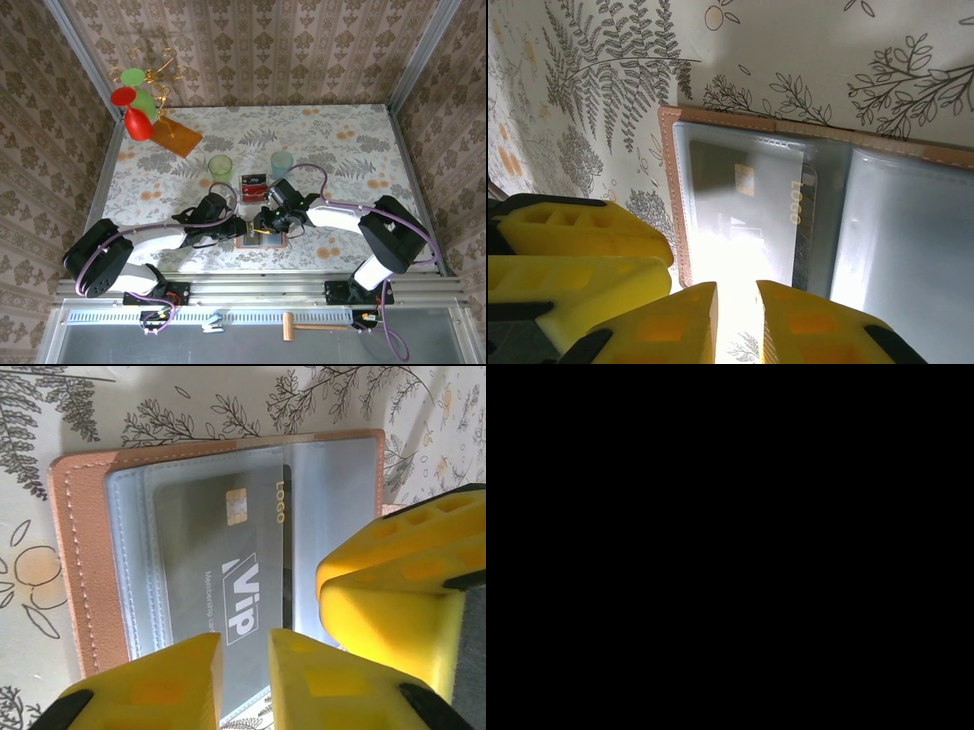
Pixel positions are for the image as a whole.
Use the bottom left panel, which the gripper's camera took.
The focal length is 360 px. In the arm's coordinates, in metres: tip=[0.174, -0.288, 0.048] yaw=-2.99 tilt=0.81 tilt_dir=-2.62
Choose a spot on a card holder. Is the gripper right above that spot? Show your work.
Card holder: pixel (81, 563)
Where the gripper would land: (180, 613)
Offset right in the image ≈ -0.029 m
Offset up in the image ≈ 0.024 m
Image right, in the arm's axes = (cos(yaw), sin(yaw)) = (cos(-2.99), sin(-2.99)) = (-0.989, -0.151)
Image up, in the arm's axes = (-sin(yaw), cos(yaw)) = (0.151, -0.989)
Move = offset right · image right + offset up · image up = -0.029 · (-0.989, -0.151) + 0.024 · (0.151, -0.989) = (0.032, -0.019) m
Goal = tip + move = (0.174, -0.288) + (0.032, -0.019) = (0.206, -0.307) m
Distance to move = √(0.032² + (-0.019)²) = 0.037 m
Lined up (within 0.02 m)? 0.037 ≥ 0.02, so no
